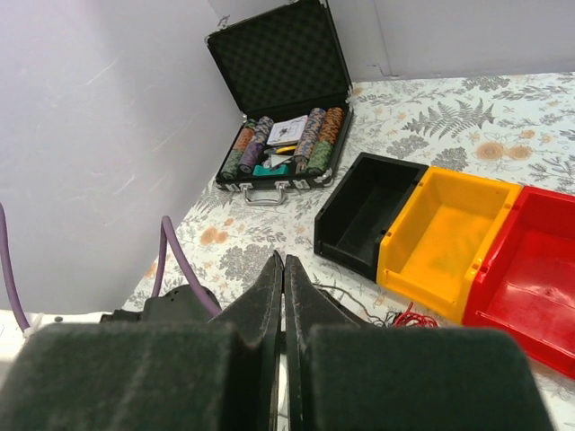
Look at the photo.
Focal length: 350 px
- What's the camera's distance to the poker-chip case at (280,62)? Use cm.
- 76.5cm.
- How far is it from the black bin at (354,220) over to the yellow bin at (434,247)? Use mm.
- 143mm.
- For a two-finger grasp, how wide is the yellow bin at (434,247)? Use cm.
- 11.5cm.
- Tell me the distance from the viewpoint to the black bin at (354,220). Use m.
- 0.609m.
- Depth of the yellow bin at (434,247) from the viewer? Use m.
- 0.514m.
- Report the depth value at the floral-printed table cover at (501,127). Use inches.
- 22.7in.
